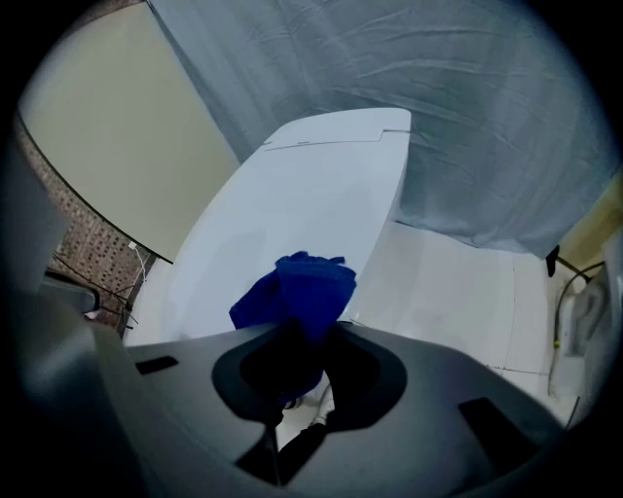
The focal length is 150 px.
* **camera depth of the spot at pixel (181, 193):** 65.0 centimetres
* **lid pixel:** (303, 195)
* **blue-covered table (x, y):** Blue-covered table not visible
